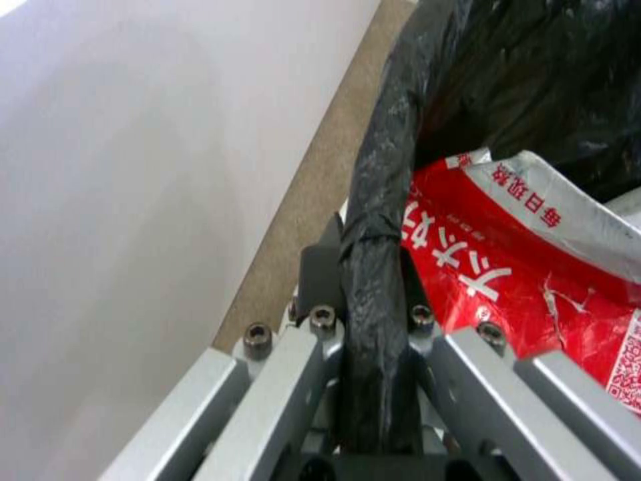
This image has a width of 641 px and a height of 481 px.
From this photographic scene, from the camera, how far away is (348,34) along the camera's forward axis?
730mm

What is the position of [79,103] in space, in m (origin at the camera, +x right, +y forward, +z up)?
(-0.149, 0.200, 0.063)

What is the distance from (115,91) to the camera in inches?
8.70

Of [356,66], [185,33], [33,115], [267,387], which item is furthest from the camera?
[356,66]

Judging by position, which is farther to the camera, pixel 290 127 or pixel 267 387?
pixel 290 127

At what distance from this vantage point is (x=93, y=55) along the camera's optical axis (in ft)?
0.654

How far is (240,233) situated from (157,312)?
161 millimetres

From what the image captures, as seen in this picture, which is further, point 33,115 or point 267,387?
point 33,115

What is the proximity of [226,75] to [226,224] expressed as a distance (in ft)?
0.524

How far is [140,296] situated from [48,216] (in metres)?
0.133

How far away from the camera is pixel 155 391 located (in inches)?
16.28

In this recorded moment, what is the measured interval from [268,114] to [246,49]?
0.343 ft

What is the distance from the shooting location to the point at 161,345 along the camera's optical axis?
398 millimetres

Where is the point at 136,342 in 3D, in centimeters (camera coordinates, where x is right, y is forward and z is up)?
(-19.8, 34.9, -8.3)

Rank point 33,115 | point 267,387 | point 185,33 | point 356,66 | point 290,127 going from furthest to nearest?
point 356,66 → point 290,127 → point 185,33 → point 33,115 → point 267,387

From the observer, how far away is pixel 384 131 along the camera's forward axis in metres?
0.121

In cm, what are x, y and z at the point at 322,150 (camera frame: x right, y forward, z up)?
(0.4, 70.4, 14.3)

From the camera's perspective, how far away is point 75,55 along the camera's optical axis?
189mm

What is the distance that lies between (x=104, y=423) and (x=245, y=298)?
0.788ft

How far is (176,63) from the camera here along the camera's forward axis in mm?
267

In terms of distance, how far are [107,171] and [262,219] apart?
13.17 inches

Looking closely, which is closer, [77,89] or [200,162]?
[77,89]

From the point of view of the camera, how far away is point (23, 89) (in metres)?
0.170
